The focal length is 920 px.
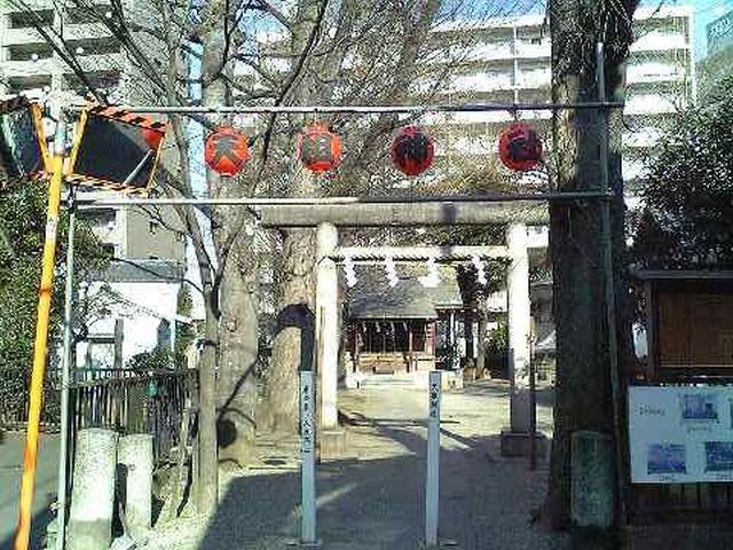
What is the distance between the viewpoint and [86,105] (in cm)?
698

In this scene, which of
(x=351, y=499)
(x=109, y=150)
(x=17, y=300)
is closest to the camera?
(x=109, y=150)

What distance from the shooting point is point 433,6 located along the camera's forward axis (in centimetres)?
1581

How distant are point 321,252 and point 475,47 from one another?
6.15 metres

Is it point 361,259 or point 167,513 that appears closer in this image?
point 167,513

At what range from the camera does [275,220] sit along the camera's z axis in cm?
1487

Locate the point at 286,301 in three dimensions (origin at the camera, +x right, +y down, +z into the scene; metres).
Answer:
(-1.52, 0.51, 17.53)

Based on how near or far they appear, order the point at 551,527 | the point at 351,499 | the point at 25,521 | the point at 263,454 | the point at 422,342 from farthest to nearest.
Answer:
the point at 422,342
the point at 263,454
the point at 351,499
the point at 551,527
the point at 25,521

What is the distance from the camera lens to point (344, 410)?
24.6 meters

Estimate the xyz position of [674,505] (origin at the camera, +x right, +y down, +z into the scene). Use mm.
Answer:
(2648, 1987, 7898)

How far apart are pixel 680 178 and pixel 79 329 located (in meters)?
13.6

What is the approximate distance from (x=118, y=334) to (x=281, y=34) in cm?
865

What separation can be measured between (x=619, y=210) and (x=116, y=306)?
2075 cm

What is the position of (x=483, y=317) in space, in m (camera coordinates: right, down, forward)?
(5.52, 2.02, 43.16)

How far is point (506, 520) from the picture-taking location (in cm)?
939

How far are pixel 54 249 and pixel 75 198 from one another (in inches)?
80.2

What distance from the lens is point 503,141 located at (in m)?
8.84

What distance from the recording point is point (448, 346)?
158ft

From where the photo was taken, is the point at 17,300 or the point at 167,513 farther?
the point at 17,300

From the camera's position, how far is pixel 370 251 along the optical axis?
16.0 m

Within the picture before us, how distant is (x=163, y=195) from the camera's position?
1211 cm

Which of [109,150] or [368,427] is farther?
[368,427]

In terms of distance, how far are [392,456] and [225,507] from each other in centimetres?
461
